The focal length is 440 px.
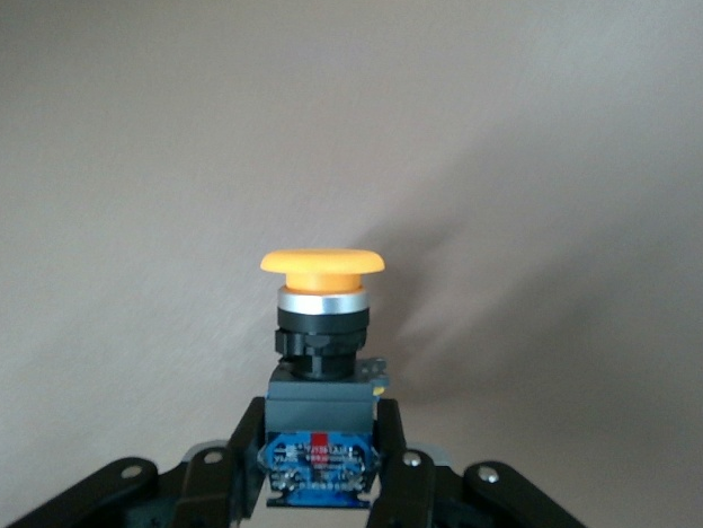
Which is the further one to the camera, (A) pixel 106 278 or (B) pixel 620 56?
(A) pixel 106 278

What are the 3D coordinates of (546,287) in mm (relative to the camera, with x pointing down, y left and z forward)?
(10, -87, 193)

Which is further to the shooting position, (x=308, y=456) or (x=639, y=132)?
(x=639, y=132)

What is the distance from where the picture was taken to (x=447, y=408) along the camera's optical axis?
0.197 m

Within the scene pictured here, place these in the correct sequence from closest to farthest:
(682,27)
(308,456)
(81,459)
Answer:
(308,456), (682,27), (81,459)

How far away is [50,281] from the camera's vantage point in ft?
0.715

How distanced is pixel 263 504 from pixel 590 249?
19.1 cm

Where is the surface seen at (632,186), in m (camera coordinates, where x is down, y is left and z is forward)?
(-0.034, -0.124, 0.190)

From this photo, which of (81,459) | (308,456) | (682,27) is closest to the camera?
(308,456)

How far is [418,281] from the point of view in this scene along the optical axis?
7.85 inches

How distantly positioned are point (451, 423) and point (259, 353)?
0.309 feet

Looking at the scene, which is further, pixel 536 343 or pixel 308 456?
pixel 536 343

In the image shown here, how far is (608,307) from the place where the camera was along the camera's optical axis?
0.190 m

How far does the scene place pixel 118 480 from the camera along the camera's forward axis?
0.344 feet

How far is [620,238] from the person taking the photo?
0.624 ft

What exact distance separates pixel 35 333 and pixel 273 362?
12.3cm

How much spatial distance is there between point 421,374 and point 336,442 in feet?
0.262

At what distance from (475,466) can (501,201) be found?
0.122 m

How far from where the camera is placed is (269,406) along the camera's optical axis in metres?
0.129

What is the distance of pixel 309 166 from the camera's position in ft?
0.674

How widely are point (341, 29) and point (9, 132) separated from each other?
17.6 cm

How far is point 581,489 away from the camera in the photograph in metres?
0.191

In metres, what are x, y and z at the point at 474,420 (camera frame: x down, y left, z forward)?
(0.071, -0.056, 0.196)
